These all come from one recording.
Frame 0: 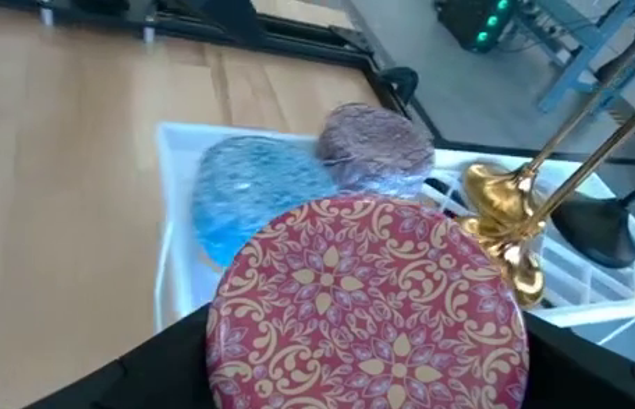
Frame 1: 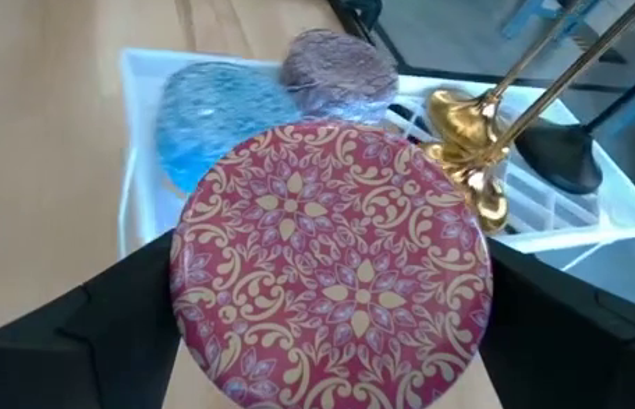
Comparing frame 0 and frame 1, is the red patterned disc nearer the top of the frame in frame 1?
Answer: Yes
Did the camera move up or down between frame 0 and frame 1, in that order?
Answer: Down
